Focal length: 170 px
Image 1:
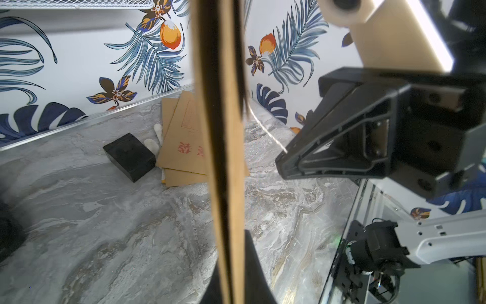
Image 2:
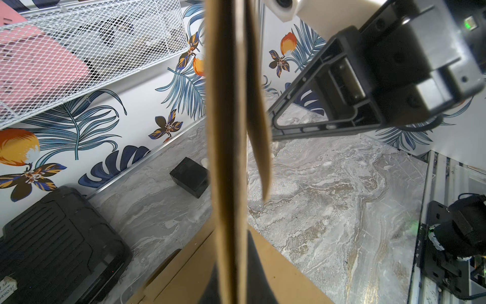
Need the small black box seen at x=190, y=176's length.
Probably 11.0 centimeters.
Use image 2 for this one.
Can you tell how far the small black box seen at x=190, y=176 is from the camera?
Estimated at 48.7 centimeters.
